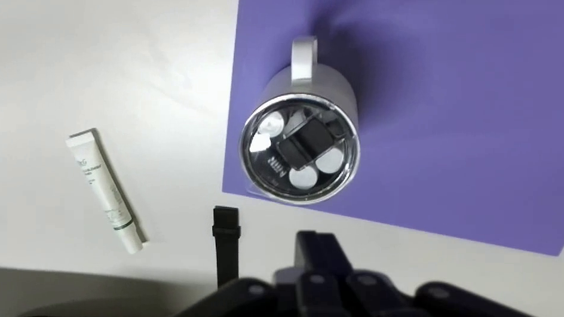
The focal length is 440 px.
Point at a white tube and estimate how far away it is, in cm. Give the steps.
Pixel: (81, 143)
Opposite edges: (77, 134), (136, 252)
Size in the image = √((136 - 77)² + (252 - 134)²) = 132 px
Actual size ≈ 14.3 cm
Distance from the camera = focal length · actual size / size in the image = 440 · 14.3 / 132 = 47.7 cm
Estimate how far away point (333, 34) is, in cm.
35.6
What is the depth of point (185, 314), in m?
0.108
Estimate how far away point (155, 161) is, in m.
0.455
